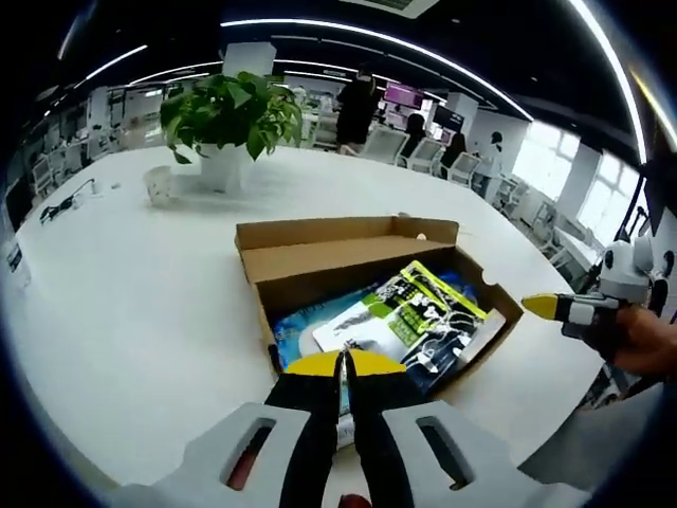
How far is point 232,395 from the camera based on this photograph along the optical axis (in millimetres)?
167

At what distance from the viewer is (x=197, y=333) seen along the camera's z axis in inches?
8.13

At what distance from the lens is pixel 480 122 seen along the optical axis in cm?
499.8

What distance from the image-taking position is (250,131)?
0.348 m

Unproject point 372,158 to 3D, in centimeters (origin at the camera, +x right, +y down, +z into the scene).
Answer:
(26.1, -93.6, 208.4)

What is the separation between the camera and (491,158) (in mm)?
2910

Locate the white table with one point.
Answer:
(138, 318)

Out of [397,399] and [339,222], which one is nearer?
[397,399]

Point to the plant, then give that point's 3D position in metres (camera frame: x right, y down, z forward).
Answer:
(227, 111), at (-0.231, -0.274, 0.327)

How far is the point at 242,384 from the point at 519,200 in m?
5.177

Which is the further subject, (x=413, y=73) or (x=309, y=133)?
(x=413, y=73)

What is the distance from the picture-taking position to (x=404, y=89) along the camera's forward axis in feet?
8.743

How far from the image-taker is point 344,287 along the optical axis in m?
0.242

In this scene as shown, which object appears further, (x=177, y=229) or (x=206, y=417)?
(x=177, y=229)

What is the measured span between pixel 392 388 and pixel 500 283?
49.1 cm

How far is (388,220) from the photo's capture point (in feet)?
1.431

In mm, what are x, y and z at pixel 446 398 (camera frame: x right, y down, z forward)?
(119, 174, 205)

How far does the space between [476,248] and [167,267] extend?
0.683m

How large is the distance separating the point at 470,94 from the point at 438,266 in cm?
699.8
